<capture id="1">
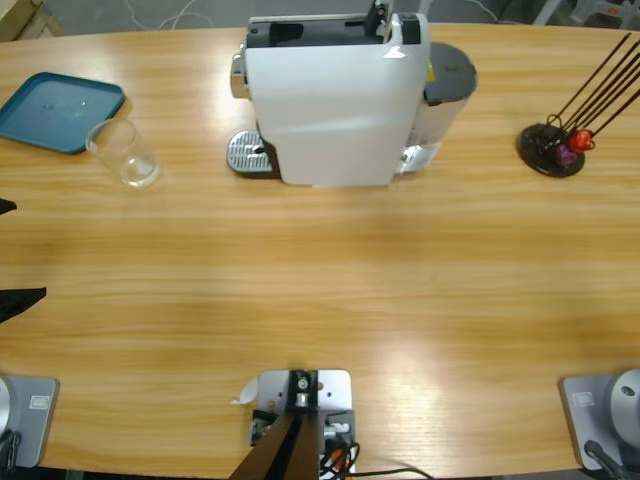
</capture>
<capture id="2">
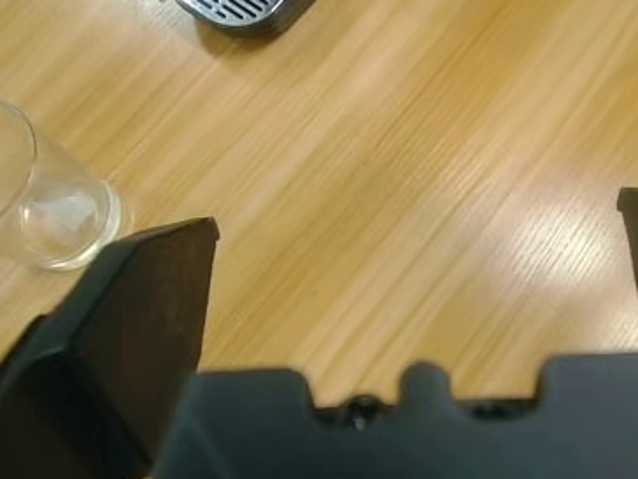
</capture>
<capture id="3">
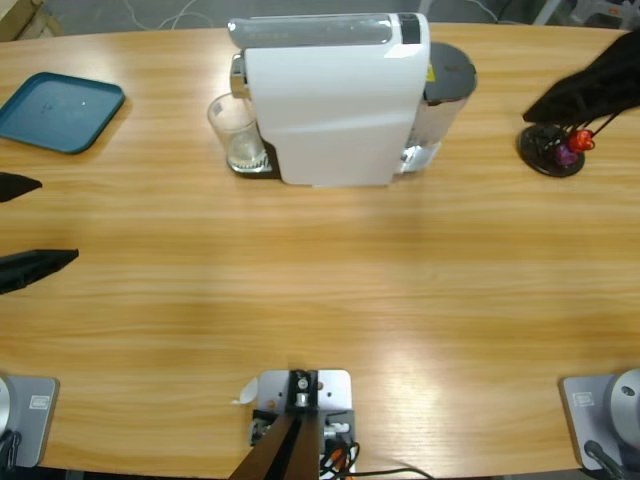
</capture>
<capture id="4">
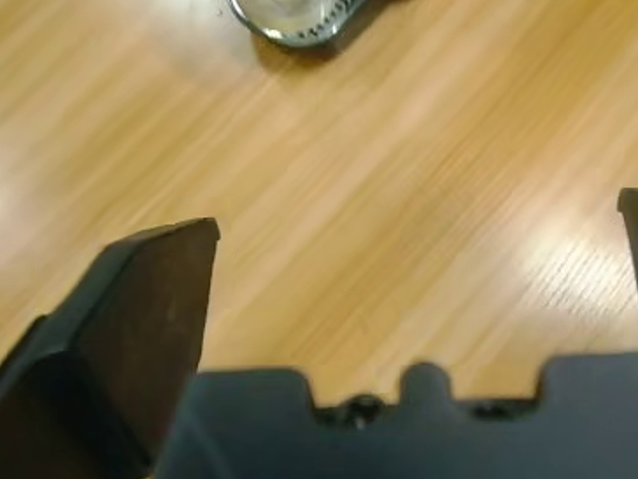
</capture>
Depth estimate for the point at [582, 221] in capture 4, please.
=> Somewhere near 29.3 centimeters.
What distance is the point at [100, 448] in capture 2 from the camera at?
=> 9.0 centimeters from the camera.
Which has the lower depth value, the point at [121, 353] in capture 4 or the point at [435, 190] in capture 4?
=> Looks like the point at [121, 353] in capture 4.
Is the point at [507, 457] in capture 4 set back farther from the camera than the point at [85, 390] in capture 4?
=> No.
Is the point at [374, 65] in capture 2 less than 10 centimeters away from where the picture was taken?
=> No.
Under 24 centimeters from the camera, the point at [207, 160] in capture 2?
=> No.
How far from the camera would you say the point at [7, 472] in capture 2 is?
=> Depth: 7.3 centimeters.
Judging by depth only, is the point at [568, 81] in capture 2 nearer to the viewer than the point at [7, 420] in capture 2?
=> No.
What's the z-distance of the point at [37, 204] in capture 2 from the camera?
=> Close to 29.0 centimeters.
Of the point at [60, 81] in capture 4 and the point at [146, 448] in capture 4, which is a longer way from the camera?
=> Probably the point at [60, 81] in capture 4.
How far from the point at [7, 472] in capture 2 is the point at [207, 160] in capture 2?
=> Approximately 29.8 centimeters.
